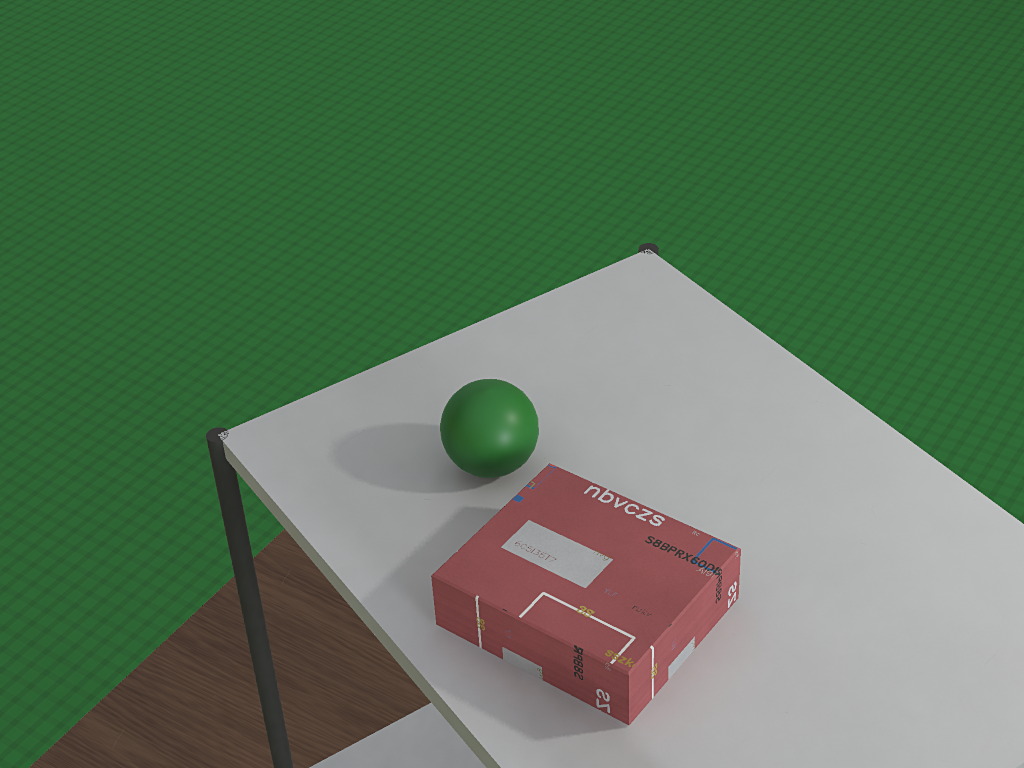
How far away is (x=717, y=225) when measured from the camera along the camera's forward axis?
303.3 centimetres

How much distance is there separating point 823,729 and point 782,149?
8.926 feet

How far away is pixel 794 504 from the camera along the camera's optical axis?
2.226 ft

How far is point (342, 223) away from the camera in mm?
3093

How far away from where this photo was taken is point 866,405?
2629mm

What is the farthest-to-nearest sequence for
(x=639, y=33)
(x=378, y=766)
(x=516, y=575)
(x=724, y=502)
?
(x=639, y=33)
(x=378, y=766)
(x=724, y=502)
(x=516, y=575)

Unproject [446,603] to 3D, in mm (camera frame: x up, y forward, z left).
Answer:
(-79, 624, 24)

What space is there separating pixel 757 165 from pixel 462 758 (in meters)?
2.429

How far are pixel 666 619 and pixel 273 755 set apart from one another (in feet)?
1.067

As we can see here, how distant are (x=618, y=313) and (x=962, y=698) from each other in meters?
0.256

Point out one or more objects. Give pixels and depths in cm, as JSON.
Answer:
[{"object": "box", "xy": [587, 590], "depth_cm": 60.9}]

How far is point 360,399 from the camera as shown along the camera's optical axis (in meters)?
0.743

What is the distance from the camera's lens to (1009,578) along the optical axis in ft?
2.106

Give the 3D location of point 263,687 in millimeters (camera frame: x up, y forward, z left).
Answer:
(-145, 821, 118)

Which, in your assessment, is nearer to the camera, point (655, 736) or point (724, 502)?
point (655, 736)

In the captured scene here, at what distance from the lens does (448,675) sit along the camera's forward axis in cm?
61.7

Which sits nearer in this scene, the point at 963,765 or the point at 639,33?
the point at 963,765

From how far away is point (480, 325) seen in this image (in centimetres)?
78.0
